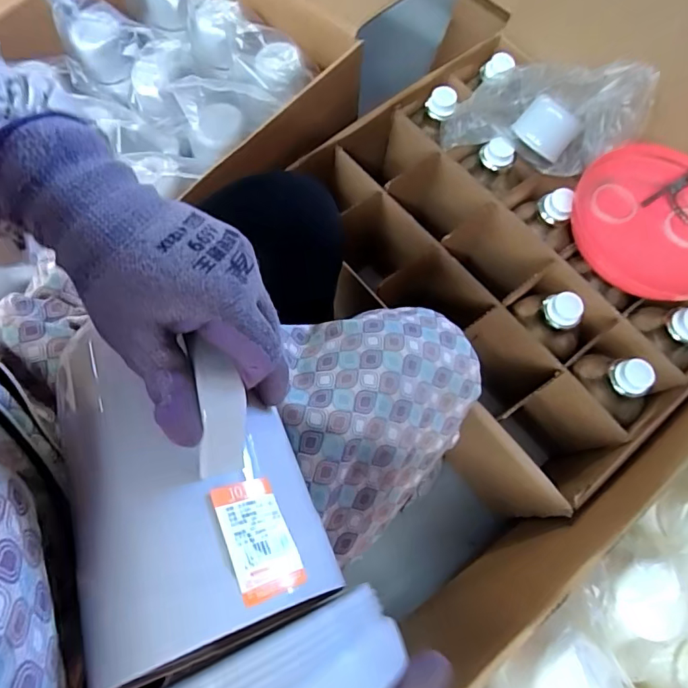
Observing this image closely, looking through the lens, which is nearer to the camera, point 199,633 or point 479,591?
point 199,633

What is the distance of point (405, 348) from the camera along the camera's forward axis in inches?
14.86

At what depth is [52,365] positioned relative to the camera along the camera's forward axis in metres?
0.353

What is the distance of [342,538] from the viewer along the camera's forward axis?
1.191ft

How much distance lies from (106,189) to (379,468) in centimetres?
26.0

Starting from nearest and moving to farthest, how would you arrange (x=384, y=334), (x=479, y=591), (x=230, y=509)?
(x=230, y=509) < (x=384, y=334) < (x=479, y=591)

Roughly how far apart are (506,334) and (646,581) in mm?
326

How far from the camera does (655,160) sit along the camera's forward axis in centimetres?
67.5

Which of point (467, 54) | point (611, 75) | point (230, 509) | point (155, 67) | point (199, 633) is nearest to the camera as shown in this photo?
point (199, 633)

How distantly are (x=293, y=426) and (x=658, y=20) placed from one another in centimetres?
89.2

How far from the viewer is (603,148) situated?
0.667 metres

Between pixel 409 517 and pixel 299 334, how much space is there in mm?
537

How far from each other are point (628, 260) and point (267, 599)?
660 millimetres

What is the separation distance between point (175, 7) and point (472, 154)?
557mm

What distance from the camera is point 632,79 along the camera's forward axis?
634 mm

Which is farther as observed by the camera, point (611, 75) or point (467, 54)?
point (467, 54)

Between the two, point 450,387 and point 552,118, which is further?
point 552,118

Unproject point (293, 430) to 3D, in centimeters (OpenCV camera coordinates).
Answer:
(-3.6, 6.3, 34.5)

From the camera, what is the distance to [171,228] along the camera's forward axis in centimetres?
21.9

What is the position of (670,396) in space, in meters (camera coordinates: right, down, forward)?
(0.449, 0.072, 0.654)

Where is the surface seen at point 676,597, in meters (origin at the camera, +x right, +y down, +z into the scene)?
(0.338, 0.257, 0.483)

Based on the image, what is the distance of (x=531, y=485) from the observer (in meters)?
0.602

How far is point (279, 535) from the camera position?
237 millimetres
